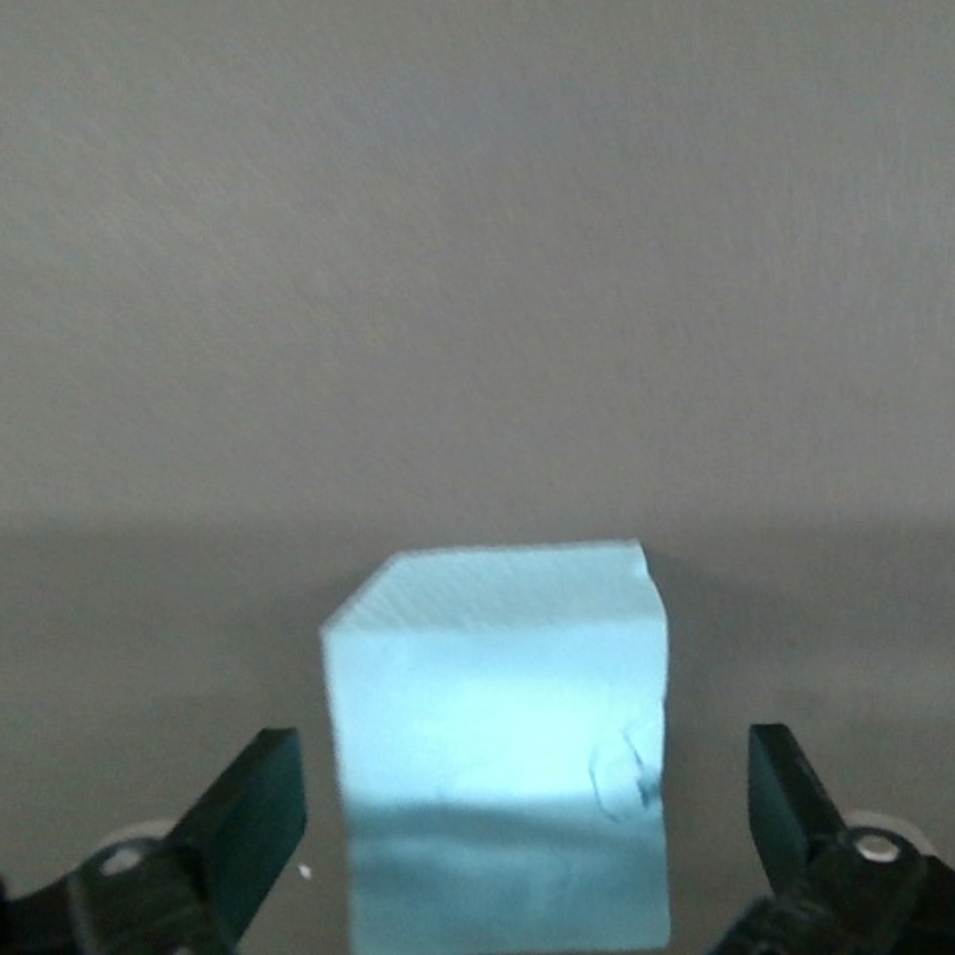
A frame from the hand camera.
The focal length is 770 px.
Query: Relative to my fingertips, how far to the side is the block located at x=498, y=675?
Result: Roughly 0.3 cm to the left for the block.
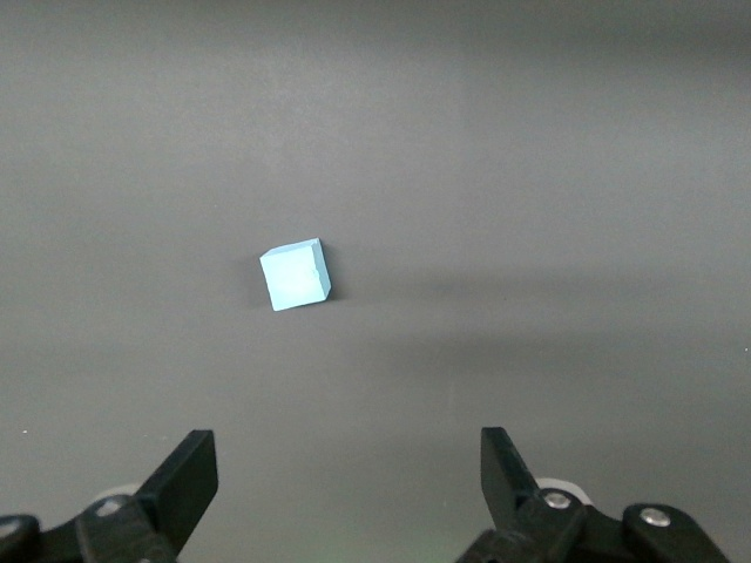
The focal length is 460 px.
Query: Relative to my fingertips, how far to the side is the blue block?
Result: Roughly 8.0 cm to the left for the blue block.
